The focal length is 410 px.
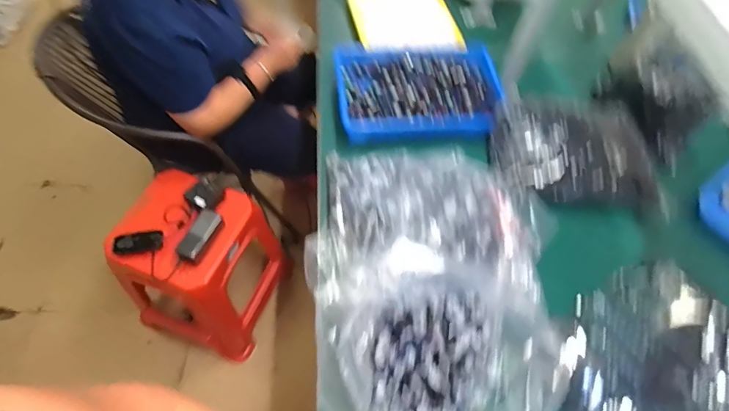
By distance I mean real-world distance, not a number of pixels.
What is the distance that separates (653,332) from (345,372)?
20.38 inches

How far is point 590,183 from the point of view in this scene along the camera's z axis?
0.79 m

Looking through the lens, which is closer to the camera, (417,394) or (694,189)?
(417,394)

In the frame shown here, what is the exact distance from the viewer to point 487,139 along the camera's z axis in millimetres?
879

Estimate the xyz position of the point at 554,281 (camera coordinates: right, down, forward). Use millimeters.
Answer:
(385, 154, 830)

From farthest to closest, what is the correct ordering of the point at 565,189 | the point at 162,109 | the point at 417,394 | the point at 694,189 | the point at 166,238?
the point at 162,109, the point at 166,238, the point at 694,189, the point at 565,189, the point at 417,394

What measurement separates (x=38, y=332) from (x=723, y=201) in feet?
6.51

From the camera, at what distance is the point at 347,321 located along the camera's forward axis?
58.5 centimetres

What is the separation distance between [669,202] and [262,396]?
1302 millimetres

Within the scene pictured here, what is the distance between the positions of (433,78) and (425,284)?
20.67 inches

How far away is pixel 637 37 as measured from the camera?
95.1 centimetres

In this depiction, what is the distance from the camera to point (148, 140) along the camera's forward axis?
1.10 metres

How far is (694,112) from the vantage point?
2.802ft

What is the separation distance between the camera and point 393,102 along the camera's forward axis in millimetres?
881

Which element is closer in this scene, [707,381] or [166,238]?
[707,381]

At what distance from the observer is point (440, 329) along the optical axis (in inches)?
23.69

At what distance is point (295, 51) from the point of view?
108.5 cm

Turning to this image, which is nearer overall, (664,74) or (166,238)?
(664,74)

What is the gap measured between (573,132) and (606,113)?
14.4 centimetres

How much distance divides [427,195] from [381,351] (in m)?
0.28

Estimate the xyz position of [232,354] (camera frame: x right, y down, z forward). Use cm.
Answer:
(-43.1, 48.6, 133.1)

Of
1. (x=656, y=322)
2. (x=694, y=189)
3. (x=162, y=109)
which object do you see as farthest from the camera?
(x=162, y=109)

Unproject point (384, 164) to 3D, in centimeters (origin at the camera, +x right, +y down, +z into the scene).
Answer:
(3.8, -7.7, 77.0)
